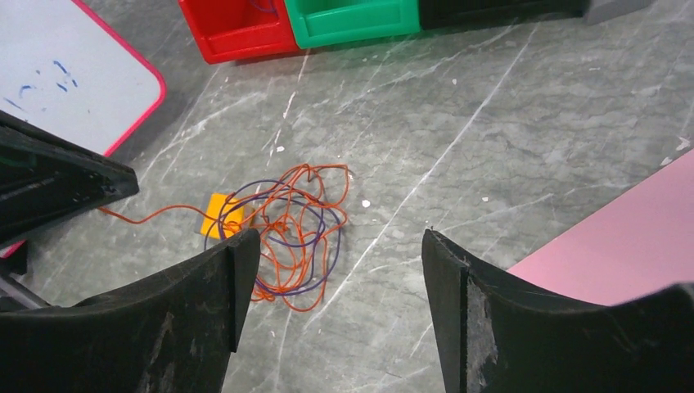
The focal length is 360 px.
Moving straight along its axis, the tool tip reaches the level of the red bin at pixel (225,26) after 0.327 m.
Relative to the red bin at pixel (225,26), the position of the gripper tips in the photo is lower.
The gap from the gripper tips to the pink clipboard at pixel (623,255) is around 0.202 m.
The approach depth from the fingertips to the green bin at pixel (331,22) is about 0.247 m.
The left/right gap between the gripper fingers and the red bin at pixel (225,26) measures 0.143 m to the left.
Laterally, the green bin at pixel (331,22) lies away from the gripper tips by 0.016 m to the left.
